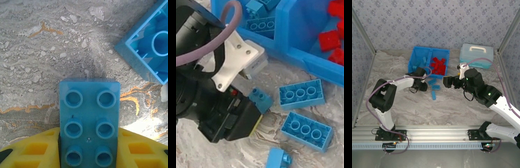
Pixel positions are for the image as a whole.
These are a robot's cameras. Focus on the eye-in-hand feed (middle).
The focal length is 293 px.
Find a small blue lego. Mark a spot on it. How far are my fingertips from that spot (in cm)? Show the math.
Where the fingertips would meet: pixel (269, 159), depth ≈ 9.3 cm
Small blue lego: pixel (261, 99), depth ≈ 43.6 cm
Ahead = object depth - fingertip depth = 43.6 - 9.3 = 34.3 cm
Right of the fingertips ≈ -0.9 cm
Down from the fingertips ≈ 4.0 cm
Distance = √(ahead² + right² + down²) = √(34.3² + (-0.9)² + 4.0²) = 34.5 cm
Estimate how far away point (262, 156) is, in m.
0.411
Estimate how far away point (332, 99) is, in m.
0.427
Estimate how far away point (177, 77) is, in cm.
31.1
